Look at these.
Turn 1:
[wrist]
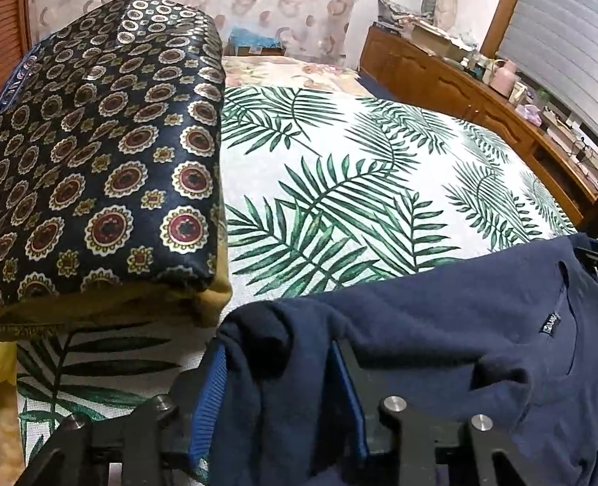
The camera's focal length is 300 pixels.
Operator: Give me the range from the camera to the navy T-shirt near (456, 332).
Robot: ~144 millimeters
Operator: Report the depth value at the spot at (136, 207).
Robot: ~78 millimeters
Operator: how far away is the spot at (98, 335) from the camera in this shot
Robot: ~107 millimeters
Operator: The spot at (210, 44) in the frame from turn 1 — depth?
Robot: ~157 millimeters
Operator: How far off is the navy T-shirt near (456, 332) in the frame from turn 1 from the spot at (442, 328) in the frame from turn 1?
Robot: ~11 millimeters
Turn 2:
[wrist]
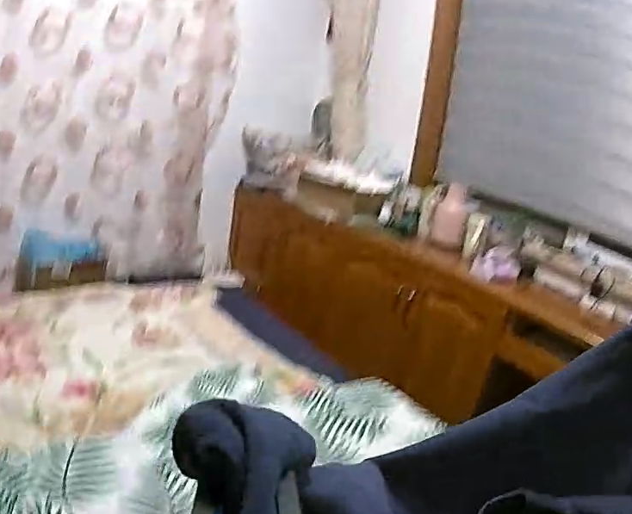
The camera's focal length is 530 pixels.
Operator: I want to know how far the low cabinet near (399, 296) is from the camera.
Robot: ~1850 millimeters
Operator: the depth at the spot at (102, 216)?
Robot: ~2132 millimeters
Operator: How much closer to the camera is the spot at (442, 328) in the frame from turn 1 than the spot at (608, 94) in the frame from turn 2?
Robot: 1507 millimeters
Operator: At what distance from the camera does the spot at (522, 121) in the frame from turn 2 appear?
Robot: ~1932 millimeters
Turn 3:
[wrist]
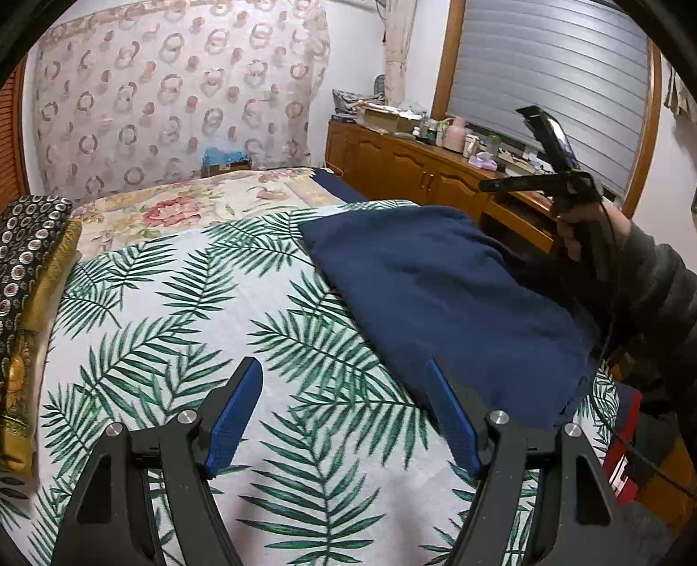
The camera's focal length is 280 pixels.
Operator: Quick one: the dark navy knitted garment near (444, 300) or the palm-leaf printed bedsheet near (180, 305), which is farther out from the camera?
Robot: The dark navy knitted garment
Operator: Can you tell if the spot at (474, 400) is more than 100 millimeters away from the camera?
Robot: No
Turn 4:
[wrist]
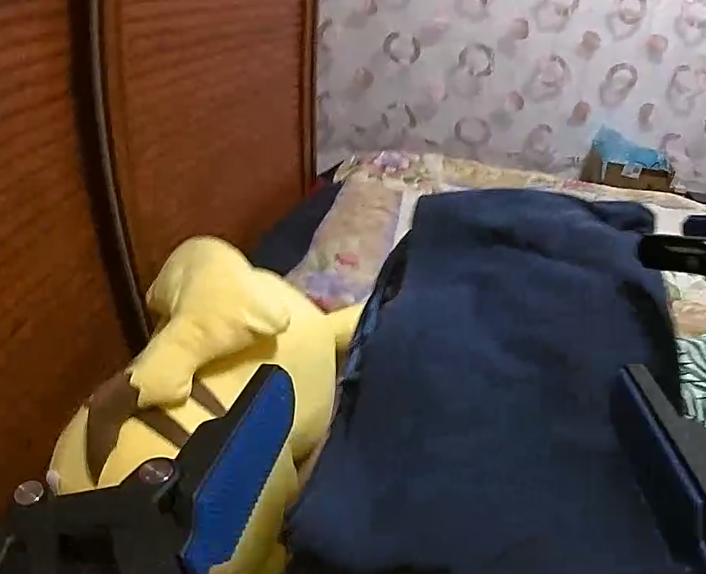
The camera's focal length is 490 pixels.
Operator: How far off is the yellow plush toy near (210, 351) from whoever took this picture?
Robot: ~449 millimeters
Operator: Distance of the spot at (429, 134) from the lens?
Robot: ~2012 millimeters
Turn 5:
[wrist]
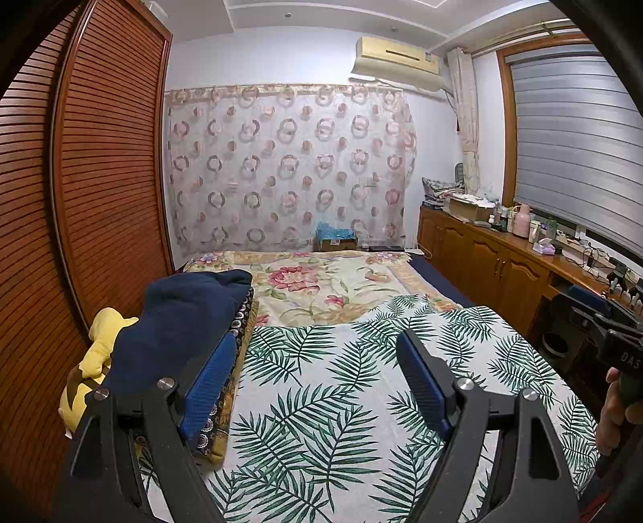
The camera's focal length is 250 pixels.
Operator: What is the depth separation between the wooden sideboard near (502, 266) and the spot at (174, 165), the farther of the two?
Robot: ~475 millimeters
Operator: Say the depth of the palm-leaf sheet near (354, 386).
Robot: ~312 millimeters
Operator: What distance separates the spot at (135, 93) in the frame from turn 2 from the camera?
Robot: ~2083 millimeters
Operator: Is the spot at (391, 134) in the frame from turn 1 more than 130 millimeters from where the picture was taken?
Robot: Yes
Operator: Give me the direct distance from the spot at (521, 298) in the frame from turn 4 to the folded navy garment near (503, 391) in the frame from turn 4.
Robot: ~57 millimeters
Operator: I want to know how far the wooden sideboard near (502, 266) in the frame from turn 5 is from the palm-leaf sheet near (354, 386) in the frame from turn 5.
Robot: ~1503 millimeters
